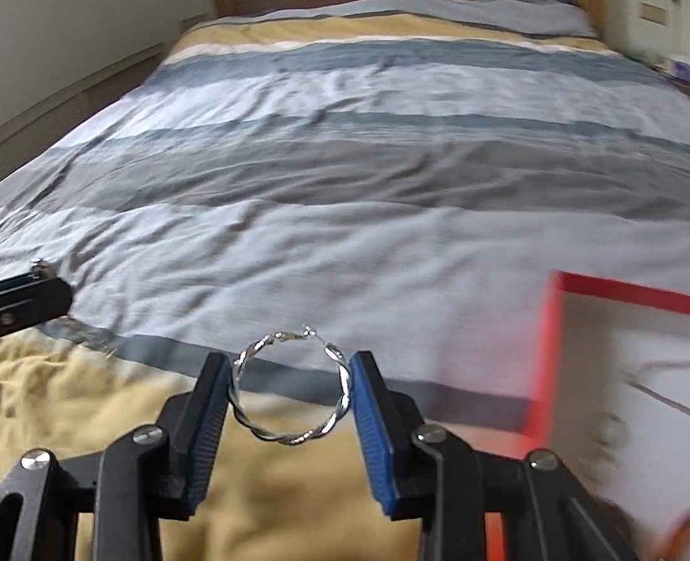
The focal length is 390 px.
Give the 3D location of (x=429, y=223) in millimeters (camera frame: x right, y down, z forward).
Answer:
(74, -49, 329)

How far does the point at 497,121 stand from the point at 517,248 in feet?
0.942

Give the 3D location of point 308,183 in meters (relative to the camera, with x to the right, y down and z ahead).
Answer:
(-0.037, -0.102, 0.397)

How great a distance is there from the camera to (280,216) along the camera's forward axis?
35.9cm

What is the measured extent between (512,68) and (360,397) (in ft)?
2.870

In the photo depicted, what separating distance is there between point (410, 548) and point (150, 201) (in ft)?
1.440

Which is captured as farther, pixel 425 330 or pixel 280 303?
pixel 280 303

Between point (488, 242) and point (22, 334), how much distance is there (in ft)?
1.419

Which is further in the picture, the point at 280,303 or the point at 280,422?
the point at 280,303

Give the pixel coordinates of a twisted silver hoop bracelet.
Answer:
(290, 386)

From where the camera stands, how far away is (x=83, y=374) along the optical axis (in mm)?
239

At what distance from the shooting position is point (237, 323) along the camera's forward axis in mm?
265

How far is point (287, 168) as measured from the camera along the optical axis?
0.431 meters

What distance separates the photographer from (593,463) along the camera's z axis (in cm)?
16.6

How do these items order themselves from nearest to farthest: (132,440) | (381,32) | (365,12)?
(132,440)
(381,32)
(365,12)

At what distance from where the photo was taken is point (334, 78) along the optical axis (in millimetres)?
725

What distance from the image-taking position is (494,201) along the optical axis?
342 mm

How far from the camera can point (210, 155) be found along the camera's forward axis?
491 millimetres
